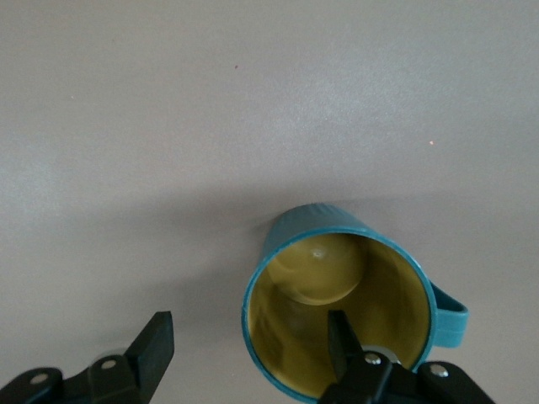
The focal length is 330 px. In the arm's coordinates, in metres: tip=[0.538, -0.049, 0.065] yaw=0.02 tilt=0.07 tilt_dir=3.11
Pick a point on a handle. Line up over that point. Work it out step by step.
Handle: at (451, 313)
Where the gripper would land: (250, 321)
Error right in the picture ≈ 0.092 m
Error up in the picture ≈ 0.011 m
Picture right, in the arm's axes = (cos(yaw), sin(yaw)) = (cos(0.02), sin(0.02)) = (1.000, 0.020)
Picture up, in the arm's axes = (-sin(yaw), cos(yaw)) = (-0.020, 1.000)
Move = error right * picture right + error up * picture up = 0.092 * (1.000, 0.020) + 0.011 * (-0.020, 1.000) = (0.092, 0.013) m
Goal = tip + move = (0.538, -0.049) + (0.092, 0.013) = (0.630, -0.036) m
Distance to move = sqrt(0.092^2 + 0.013^2) = 0.093 m
Lined up before moving (within 0.02 m)? 0.093 >= 0.02, so no
